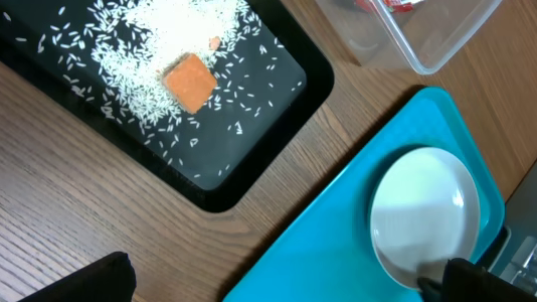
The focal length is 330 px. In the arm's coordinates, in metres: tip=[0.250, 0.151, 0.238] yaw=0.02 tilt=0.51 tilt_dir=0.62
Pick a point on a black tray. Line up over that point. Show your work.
Black tray: at (214, 189)
Going straight down, the gripper lands at: (181, 146)
Error right in the image ~ 0.030 m
Error up in the image ~ -0.047 m
Image right, in the arm's axes = (cos(yaw), sin(yaw)) = (cos(0.02), sin(0.02)) = (1.000, 0.020)
Image up, in the arm's axes = (-sin(yaw), cos(yaw)) = (-0.020, 1.000)
Move = error right * image right + error up * image up = 0.030 * (1.000, 0.020) + (-0.047) * (-0.020, 1.000) = (0.031, -0.046) m
Target = tip + move = (0.250, 0.151) + (0.031, -0.046) = (0.281, 0.105) m
Length of the move = sqrt(0.031**2 + (-0.046)**2) = 0.055 m
Lined up before moving (within 0.02 m)? 0.055 >= 0.02, so no
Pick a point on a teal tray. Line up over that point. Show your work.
Teal tray: at (318, 288)
Going straight down, the gripper lands at: (181, 146)
Error right in the image ~ 0.158 m
Error up in the image ~ -0.191 m
Image right, in the arm's axes = (cos(yaw), sin(yaw)) = (cos(0.02), sin(0.02)) = (1.000, 0.020)
Image up, in the arm's axes = (-sin(yaw), cos(yaw)) = (-0.020, 1.000)
Move = error right * image right + error up * image up = 0.158 * (1.000, 0.020) + (-0.191) * (-0.020, 1.000) = (0.162, -0.188) m
Target = tip + move = (0.250, 0.151) + (0.162, -0.188) = (0.412, -0.037) m
Length of the move = sqrt(0.162**2 + (-0.188)**2) = 0.248 m
Lined up before moving (within 0.02 m)? 0.248 >= 0.02, so no
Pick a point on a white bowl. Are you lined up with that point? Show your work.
White bowl: at (424, 208)
Going straight down, the gripper lands at: (181, 146)
Error right in the image ~ 0.323 m
Error up in the image ~ -0.105 m
Image right, in the arm's axes = (cos(yaw), sin(yaw)) = (cos(0.02), sin(0.02)) = (1.000, 0.020)
Image up, in the arm's axes = (-sin(yaw), cos(yaw)) = (-0.020, 1.000)
Move = error right * image right + error up * image up = 0.323 * (1.000, 0.020) + (-0.105) * (-0.020, 1.000) = (0.325, -0.099) m
Target = tip + move = (0.250, 0.151) + (0.325, -0.099) = (0.575, 0.052) m
Length of the move = sqrt(0.325**2 + (-0.099)**2) = 0.340 m
Lined up (within 0.02 m)? 0.340 >= 0.02, so no
